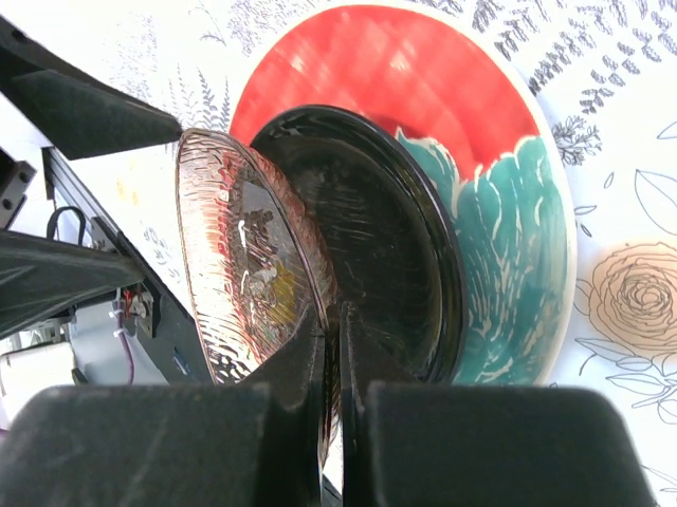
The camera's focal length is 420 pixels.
<question>At which pixel can you see a red-and-teal plate, and how far away, in metres?</question>
<answer>(402,74), 0.173m</answer>
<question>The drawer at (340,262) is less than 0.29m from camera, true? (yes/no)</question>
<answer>I can't see the drawer here.</answer>
